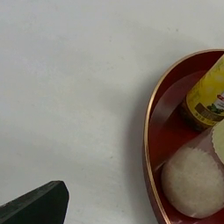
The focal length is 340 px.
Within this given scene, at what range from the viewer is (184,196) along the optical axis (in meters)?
0.261

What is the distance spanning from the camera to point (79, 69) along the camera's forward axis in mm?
331

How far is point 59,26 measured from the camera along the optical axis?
13.91 inches

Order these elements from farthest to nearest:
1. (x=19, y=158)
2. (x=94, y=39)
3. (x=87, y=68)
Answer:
(x=94, y=39) → (x=87, y=68) → (x=19, y=158)

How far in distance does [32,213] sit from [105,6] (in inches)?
12.32

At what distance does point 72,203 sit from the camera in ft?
0.847

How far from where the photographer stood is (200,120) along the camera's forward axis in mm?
316

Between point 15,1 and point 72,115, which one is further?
point 15,1

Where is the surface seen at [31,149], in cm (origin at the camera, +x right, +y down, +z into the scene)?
(-6.0, 2.9, 27.3)

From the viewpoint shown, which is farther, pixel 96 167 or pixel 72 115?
pixel 72 115

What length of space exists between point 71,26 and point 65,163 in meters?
0.151

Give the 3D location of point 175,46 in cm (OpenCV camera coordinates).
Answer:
(7.3, -7.6, 39.8)

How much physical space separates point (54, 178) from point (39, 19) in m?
0.162

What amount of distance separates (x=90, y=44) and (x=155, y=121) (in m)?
0.103

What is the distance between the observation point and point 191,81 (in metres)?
0.364

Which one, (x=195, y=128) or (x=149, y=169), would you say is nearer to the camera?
(x=149, y=169)

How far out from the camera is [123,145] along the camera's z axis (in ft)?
0.987

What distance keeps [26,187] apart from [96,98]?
105 mm

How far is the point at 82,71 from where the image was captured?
0.331 m

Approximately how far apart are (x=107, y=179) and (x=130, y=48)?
15.5 cm

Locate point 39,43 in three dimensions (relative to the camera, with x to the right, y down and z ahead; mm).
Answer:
(-63, -61, 333)

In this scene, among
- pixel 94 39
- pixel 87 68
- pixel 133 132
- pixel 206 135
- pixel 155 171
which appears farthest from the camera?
pixel 94 39

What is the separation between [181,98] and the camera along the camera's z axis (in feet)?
1.137
